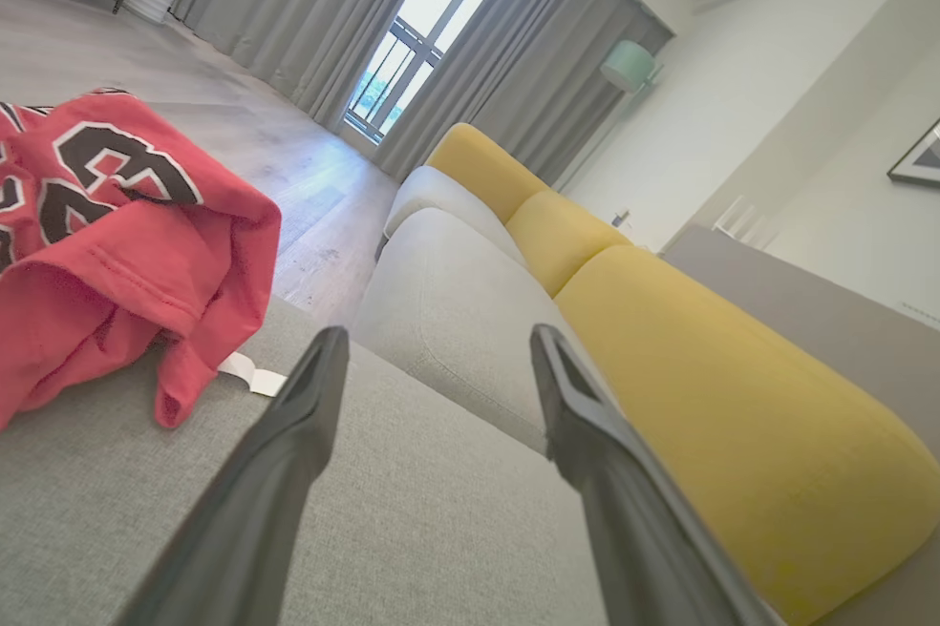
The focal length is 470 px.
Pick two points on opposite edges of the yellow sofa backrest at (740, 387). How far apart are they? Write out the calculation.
Real size ≈ 105.0 cm
Edge pixels: (632, 246), (884, 574)
Size in the image = sqrt((884 - 632)^2 + (574 - 246)^2) = 414 px
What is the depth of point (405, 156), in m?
3.579
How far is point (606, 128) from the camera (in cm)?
337.0
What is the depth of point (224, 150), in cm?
173.3
